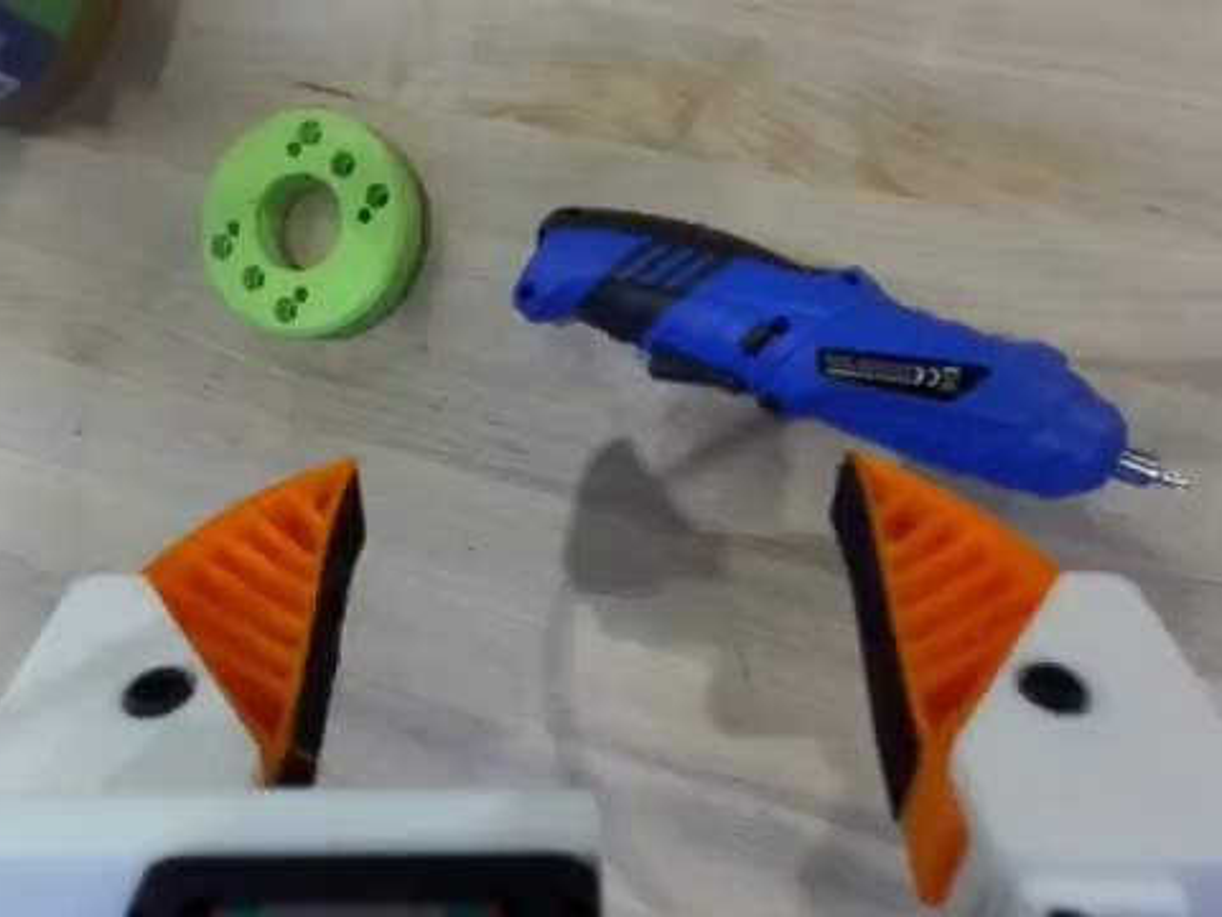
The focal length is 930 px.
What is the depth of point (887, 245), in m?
0.331
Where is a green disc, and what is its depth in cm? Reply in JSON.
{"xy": [311, 149], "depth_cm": 35.7}
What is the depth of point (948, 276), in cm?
32.6
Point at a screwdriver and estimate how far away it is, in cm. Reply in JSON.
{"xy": [782, 332], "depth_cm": 29.5}
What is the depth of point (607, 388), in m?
0.353
